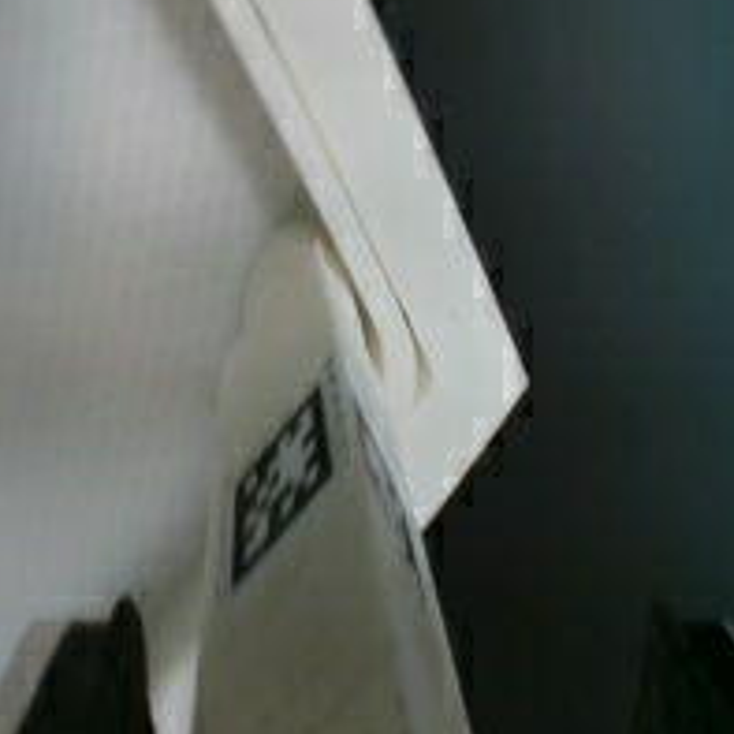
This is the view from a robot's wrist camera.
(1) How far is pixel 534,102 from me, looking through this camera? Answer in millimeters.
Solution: 184 mm.
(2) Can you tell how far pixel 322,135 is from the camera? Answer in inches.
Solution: Roughly 5.8 in.
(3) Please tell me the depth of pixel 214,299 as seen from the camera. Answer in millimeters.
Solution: I'd say 177 mm.
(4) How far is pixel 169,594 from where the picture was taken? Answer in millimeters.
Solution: Depth: 196 mm.
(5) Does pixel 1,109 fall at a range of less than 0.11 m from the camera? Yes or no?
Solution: No.
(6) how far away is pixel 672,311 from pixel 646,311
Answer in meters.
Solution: Straight line: 0.010 m.
